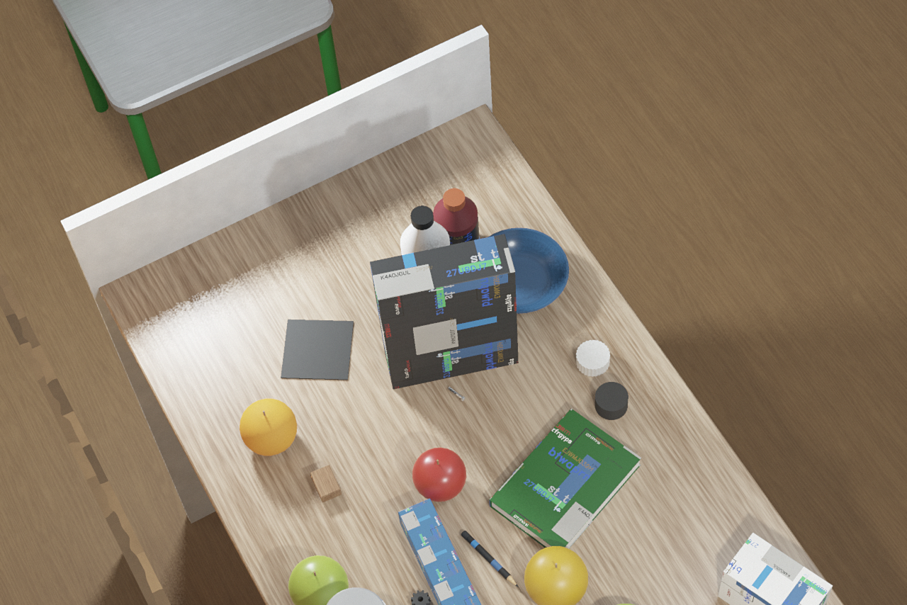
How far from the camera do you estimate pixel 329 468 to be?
239.0 cm

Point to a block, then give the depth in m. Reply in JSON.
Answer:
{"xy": [325, 483], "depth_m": 2.380}

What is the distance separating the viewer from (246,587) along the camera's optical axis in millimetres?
3203

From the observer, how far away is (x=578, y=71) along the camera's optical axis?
3.75m

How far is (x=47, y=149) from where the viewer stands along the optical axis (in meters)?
3.72

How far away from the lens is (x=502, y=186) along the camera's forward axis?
262.8 cm

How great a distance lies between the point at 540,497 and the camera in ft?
7.71

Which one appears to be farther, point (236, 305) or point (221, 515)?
point (236, 305)

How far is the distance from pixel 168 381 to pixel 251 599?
817 millimetres

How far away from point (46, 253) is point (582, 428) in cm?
156.1

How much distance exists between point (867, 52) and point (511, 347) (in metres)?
1.63

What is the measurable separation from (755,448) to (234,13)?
1233 mm

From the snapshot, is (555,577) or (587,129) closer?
(555,577)

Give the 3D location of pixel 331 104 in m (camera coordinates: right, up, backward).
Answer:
(-0.171, 0.276, -2.525)

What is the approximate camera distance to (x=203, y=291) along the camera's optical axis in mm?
2561

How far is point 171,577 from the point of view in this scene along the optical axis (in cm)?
322.1

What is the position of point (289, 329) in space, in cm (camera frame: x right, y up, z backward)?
(-22.9, -3.8, -252.0)

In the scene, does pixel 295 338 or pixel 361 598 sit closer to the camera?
pixel 361 598
